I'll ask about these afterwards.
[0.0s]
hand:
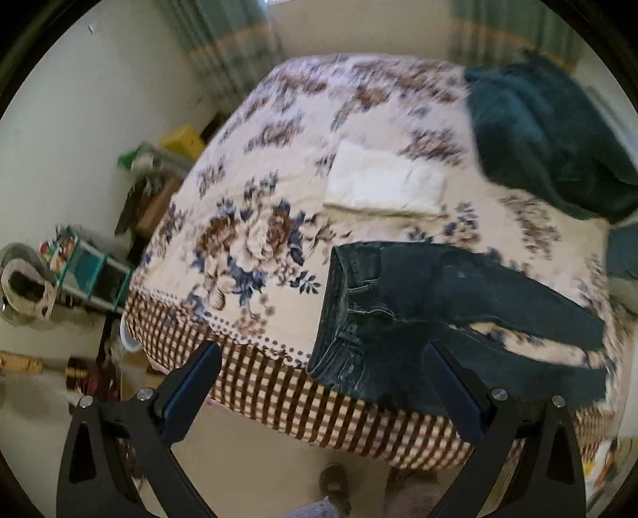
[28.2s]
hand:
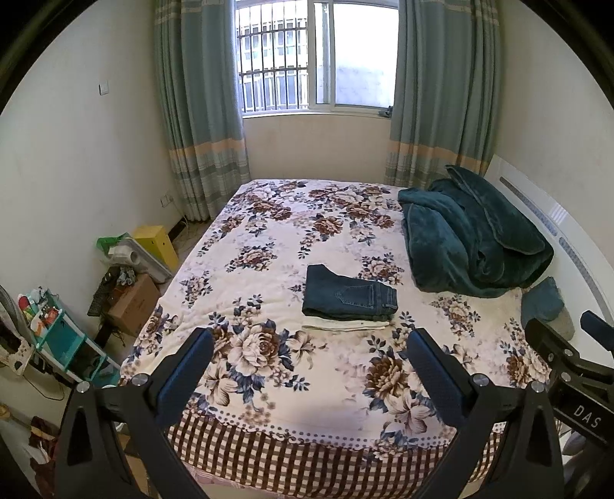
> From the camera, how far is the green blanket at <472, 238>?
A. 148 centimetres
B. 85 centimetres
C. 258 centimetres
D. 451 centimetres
B.
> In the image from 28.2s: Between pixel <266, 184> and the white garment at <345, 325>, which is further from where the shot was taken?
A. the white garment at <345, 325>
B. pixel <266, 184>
B.
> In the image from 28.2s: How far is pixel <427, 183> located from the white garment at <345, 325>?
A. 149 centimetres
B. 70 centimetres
A.
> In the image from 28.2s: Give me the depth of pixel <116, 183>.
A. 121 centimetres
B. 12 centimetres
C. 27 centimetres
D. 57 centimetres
A.
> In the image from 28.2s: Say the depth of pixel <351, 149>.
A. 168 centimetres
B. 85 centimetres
A.
